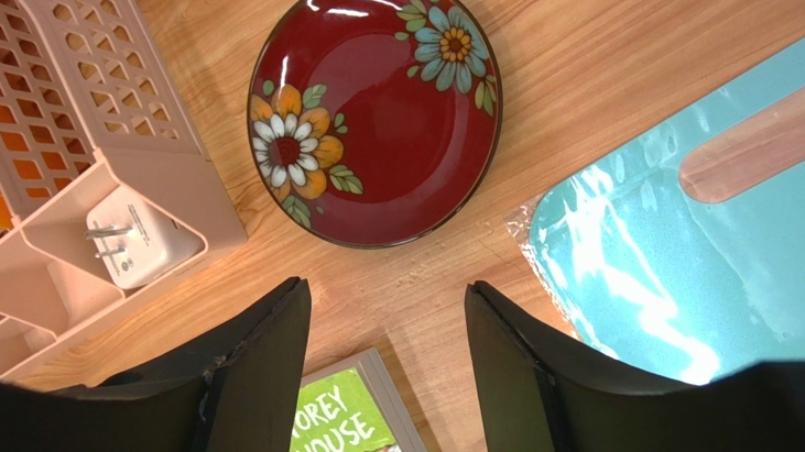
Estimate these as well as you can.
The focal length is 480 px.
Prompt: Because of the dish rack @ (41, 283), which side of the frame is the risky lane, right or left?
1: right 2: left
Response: 2

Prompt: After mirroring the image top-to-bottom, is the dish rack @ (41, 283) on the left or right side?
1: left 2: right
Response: 1

